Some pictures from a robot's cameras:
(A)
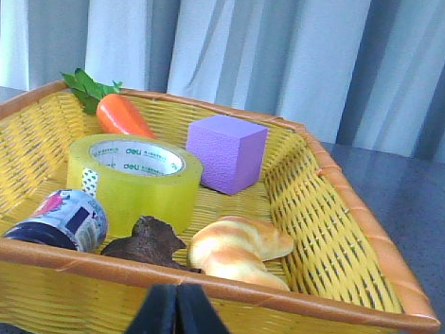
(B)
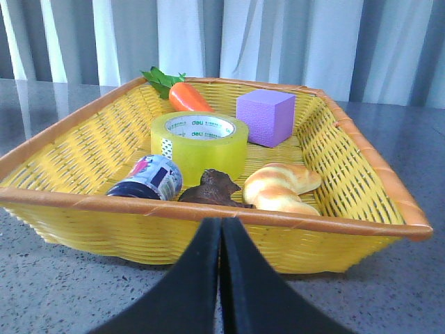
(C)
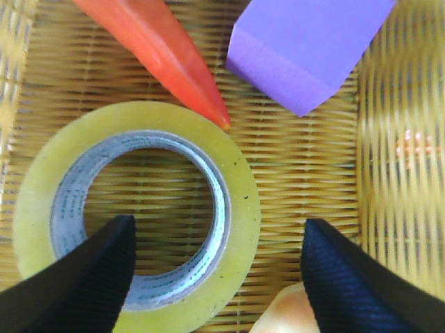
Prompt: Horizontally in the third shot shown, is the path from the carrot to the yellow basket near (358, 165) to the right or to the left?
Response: Right

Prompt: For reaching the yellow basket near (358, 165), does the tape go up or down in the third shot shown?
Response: Up

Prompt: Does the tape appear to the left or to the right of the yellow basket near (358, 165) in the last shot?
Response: Left

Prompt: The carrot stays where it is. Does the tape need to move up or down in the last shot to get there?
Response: Up

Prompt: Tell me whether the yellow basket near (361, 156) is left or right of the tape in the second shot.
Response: Right

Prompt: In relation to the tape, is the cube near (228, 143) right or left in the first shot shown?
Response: Right

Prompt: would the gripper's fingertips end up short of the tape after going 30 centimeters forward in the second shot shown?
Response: No

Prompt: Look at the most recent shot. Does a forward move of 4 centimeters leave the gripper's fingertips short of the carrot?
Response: Yes

